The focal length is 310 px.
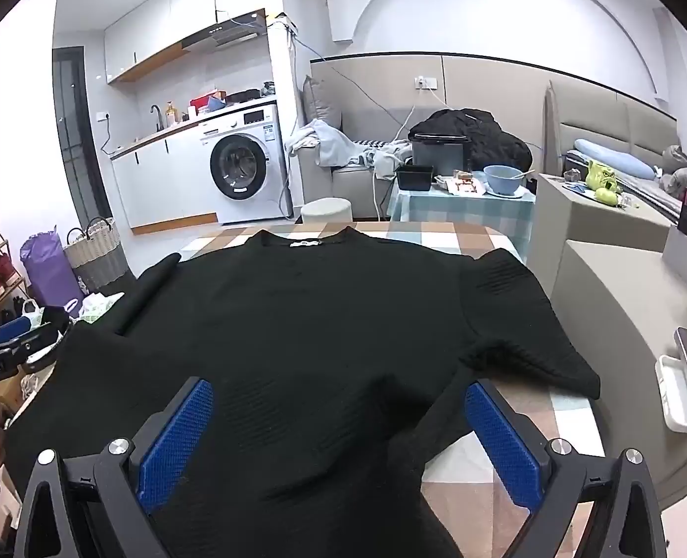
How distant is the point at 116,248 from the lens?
142.6 centimetres

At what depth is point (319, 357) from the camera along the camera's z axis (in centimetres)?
30.2

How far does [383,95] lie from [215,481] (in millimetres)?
2845

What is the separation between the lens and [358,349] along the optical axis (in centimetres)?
30.6

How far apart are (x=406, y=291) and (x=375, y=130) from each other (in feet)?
8.049

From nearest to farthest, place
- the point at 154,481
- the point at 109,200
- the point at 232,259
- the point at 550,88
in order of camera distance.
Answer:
the point at 154,481, the point at 232,259, the point at 550,88, the point at 109,200

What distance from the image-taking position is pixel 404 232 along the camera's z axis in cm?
60.8

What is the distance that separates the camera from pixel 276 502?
0.169 meters

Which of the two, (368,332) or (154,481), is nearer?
(154,481)

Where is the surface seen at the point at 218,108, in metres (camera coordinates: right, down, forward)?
(-1.094, -1.539, 2.234)

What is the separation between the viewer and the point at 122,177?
245.9 cm

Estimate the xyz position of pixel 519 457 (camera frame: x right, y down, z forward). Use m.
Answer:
(0.051, 0.050, 0.064)

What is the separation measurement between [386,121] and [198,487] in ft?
9.019

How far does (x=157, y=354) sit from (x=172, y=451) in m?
0.309

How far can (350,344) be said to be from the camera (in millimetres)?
314

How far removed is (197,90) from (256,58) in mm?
693

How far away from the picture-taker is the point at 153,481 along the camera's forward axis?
5.7cm

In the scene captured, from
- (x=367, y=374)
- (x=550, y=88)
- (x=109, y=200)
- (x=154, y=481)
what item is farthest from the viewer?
(x=109, y=200)

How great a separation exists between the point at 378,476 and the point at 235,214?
8.926ft

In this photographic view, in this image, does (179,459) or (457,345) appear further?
(457,345)

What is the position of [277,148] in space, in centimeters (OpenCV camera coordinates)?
(-53.8, -108.4, 229.9)

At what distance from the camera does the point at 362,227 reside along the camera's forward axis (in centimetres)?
65.1

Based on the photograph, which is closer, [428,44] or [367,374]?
[367,374]
